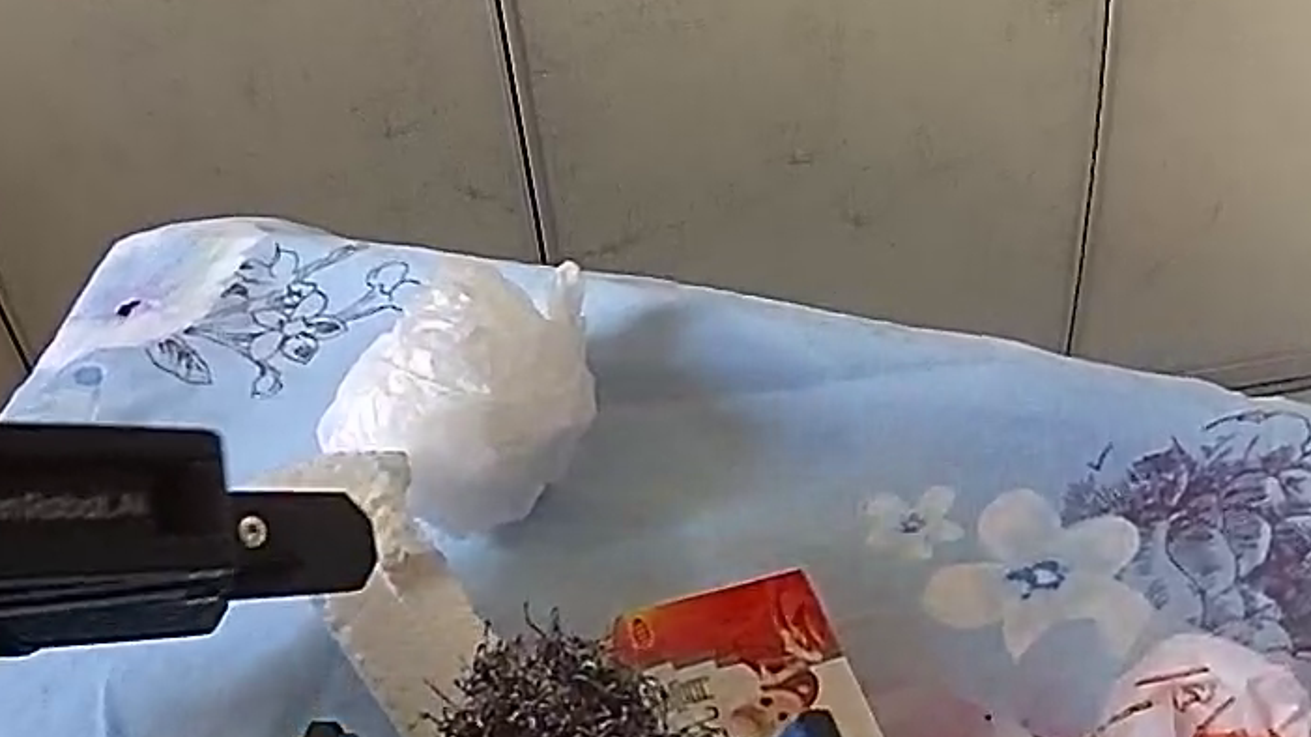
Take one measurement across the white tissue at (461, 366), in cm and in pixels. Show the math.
Actual size: about 4.9 cm
Opposite edges: (397, 322), (575, 446)
Size in pixels = sqrt((575 - 397)^2 + (446 - 322)^2) = 217 px
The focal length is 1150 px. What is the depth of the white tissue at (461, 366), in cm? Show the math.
Depth = focal length * actual size / size in pixels = 1150 * 4.9 / 217 = 26.0 cm
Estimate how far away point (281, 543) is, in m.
0.193
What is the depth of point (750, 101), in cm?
70.3
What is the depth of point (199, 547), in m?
0.144
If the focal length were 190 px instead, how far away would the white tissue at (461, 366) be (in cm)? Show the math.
Depth = focal length * actual size / size in pixels = 190 * 4.9 / 217 = 4.3 cm
